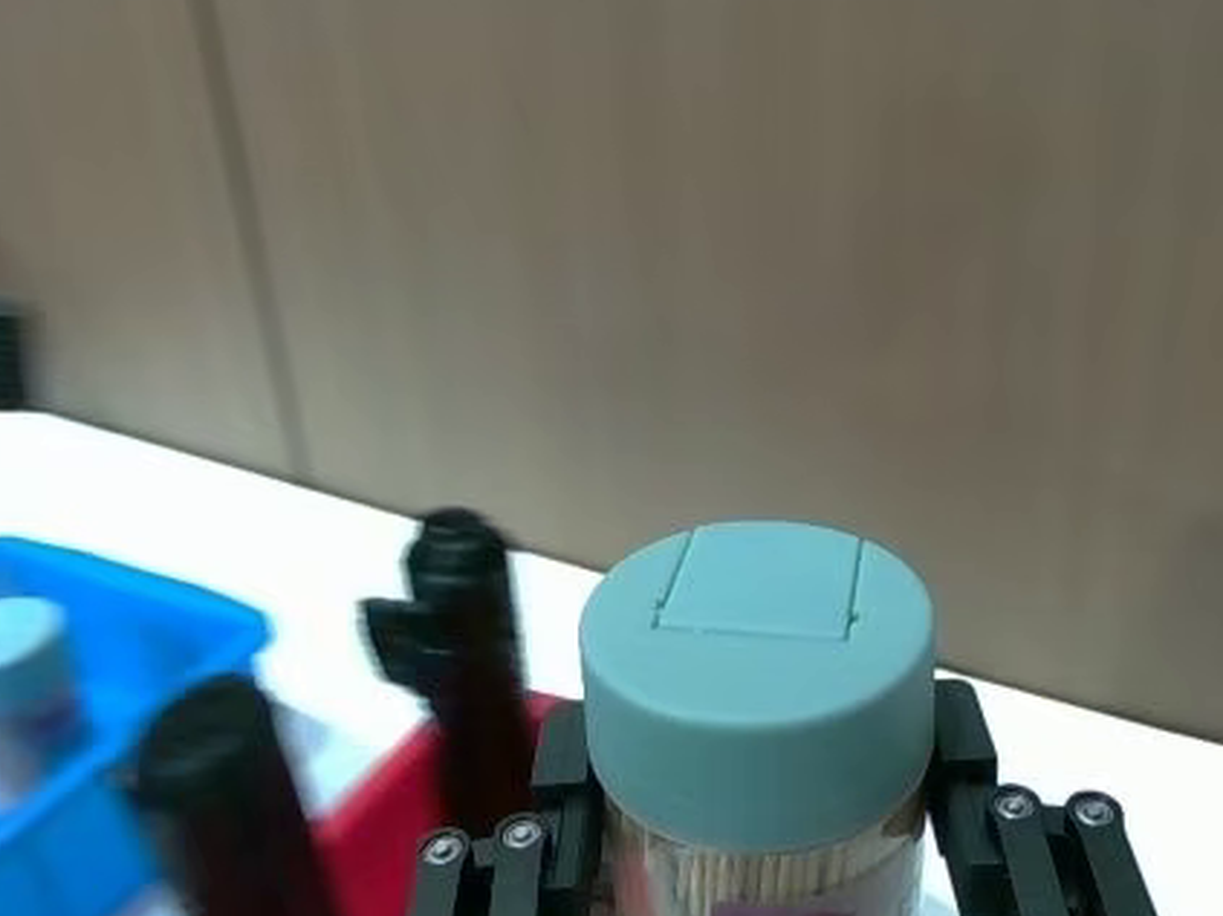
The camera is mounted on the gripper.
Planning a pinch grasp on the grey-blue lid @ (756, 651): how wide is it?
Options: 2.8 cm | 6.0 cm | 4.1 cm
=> 4.1 cm
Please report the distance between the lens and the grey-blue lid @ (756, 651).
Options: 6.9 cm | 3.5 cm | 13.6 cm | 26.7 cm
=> 13.6 cm
